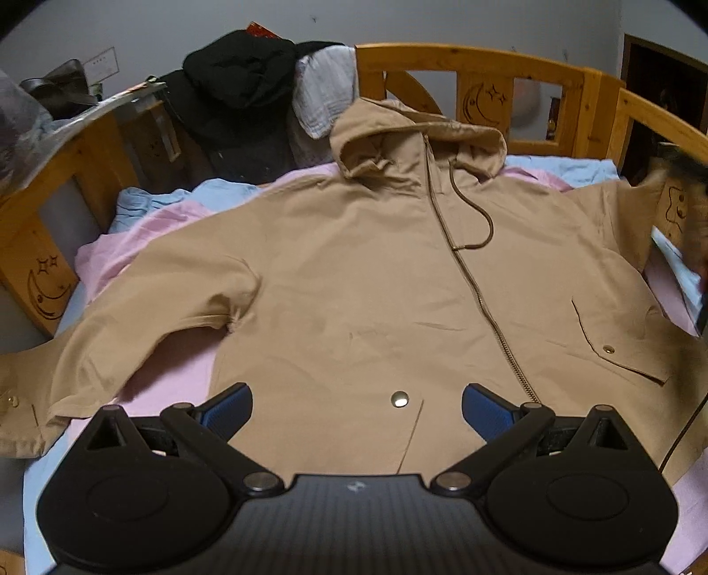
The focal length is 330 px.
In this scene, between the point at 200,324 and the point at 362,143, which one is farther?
the point at 362,143

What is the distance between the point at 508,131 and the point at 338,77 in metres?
0.501

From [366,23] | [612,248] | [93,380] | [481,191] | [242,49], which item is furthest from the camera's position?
[366,23]

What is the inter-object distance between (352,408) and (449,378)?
0.089 meters

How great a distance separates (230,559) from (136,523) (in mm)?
19

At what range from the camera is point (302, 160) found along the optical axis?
3.052 feet

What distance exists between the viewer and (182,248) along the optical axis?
37.0cm

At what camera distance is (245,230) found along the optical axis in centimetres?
41.3

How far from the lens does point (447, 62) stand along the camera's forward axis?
0.458m

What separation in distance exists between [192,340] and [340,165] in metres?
0.296

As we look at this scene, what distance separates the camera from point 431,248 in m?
0.407

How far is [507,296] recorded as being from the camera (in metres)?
0.353

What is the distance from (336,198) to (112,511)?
44.1cm

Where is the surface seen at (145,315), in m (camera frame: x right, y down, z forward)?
(-0.235, 0.010, 0.311)

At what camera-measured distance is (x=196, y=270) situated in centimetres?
35.4

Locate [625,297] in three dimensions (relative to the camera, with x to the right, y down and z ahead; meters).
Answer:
(0.333, -0.010, 0.312)

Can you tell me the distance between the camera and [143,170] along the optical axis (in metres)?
0.640

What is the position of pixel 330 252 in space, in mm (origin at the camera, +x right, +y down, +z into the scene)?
(-34, -65, 404)

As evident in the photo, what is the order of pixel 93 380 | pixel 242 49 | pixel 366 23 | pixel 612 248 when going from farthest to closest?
pixel 366 23 → pixel 242 49 → pixel 612 248 → pixel 93 380

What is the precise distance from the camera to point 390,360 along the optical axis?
0.990 ft

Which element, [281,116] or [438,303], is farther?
[281,116]

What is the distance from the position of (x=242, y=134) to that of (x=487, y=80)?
1.935ft

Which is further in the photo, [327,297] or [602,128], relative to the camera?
[602,128]
